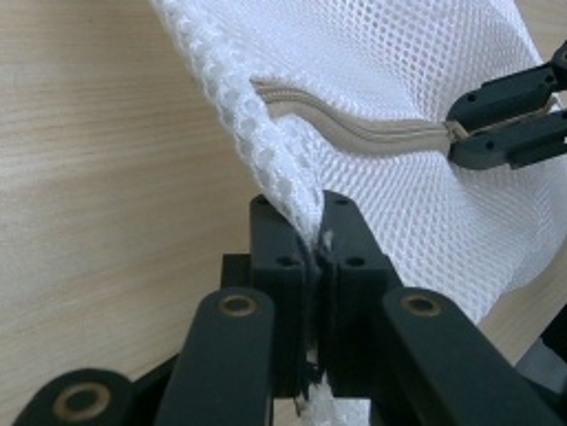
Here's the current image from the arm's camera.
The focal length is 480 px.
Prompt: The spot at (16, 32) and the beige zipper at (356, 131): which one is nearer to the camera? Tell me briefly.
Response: Looks like the spot at (16, 32).

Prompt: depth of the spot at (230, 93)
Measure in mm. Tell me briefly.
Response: Roughly 103 mm from the viewpoint.

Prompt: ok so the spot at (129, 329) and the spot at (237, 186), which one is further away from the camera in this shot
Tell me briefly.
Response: It would be the spot at (237, 186).

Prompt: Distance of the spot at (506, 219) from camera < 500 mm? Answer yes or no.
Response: Yes

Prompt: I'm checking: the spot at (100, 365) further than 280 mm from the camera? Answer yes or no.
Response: No

